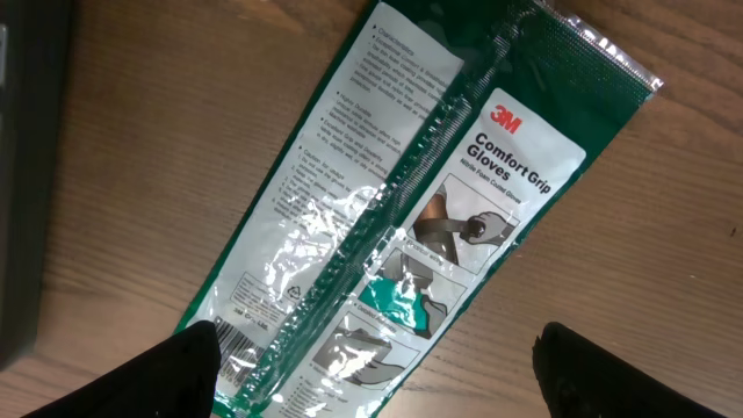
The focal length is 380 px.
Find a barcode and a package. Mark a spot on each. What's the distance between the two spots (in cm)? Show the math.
Barcode: at (240, 353), depth ≈ 22.4 cm
Package: at (478, 94), depth ≈ 17.9 cm
Difference in the image plane ≈ 19.1 cm
Depth difference = 22.4 - 17.9 = 4.5 cm
Total distance = √(difference in the image plane² + depth difference²) = √(19.1² + 4.5²) = 19.6 cm
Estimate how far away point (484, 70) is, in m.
0.177
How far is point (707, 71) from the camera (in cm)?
18.4
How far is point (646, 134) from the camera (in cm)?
19.3
